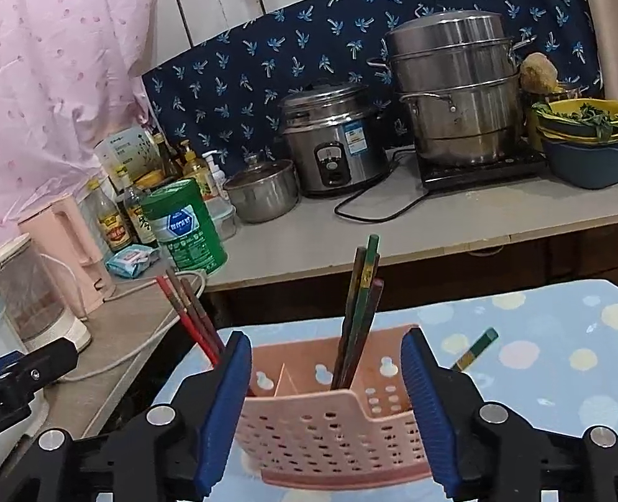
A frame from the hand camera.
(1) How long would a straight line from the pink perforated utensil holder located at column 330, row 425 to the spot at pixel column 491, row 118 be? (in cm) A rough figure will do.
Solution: roughly 67 centimetres
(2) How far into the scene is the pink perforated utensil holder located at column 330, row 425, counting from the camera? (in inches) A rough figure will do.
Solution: The depth is 11 inches.
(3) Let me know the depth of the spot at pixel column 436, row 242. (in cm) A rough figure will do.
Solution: I'd estimate 62 centimetres.
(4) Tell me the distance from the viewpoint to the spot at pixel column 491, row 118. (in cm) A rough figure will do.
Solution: That's 68 centimetres.
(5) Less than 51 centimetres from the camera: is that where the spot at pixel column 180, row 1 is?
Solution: no
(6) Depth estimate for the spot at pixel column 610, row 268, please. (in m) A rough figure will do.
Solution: The camera is 0.66 metres from the spot at pixel column 610, row 268.
